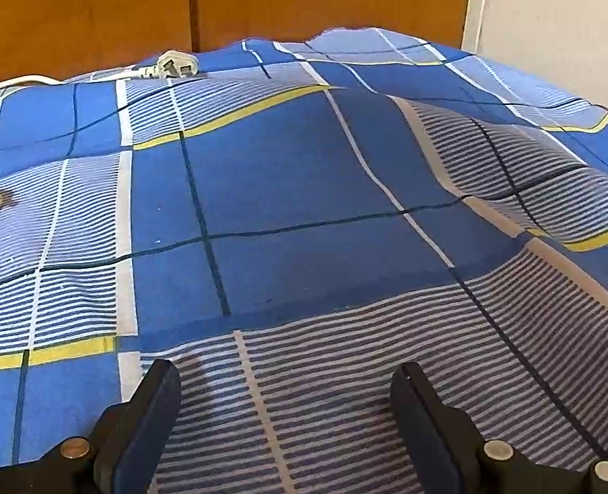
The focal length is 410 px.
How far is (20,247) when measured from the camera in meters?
0.162

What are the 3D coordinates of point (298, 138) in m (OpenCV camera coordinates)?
(-0.003, -0.064, 0.234)

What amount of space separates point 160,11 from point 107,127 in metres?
0.223

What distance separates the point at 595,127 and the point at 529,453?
0.373 m

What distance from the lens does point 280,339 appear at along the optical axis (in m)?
0.133

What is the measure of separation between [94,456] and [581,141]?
1.359ft

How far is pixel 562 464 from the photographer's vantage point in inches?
3.70

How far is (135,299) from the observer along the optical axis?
0.468ft

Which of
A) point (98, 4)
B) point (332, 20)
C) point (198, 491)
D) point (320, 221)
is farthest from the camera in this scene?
point (332, 20)

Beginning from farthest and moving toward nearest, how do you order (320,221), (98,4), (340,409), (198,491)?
(98,4) → (320,221) → (340,409) → (198,491)

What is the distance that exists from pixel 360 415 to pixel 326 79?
0.306m

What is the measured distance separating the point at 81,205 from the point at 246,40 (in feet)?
1.121

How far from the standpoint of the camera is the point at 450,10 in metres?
0.501

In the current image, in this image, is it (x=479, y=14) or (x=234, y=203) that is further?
(x=479, y=14)

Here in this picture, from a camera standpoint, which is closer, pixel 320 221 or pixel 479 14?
pixel 320 221

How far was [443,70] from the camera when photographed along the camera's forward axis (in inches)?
15.61

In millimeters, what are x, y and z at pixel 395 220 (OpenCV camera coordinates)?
(43, -12, 189)

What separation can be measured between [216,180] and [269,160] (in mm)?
34

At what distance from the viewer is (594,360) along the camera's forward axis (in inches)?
4.43

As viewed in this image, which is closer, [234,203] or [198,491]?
[198,491]

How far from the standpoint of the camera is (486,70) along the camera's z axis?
396 mm

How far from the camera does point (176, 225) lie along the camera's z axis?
0.586 ft

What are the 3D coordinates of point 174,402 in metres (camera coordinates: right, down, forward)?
(-0.036, 0.043, 0.103)
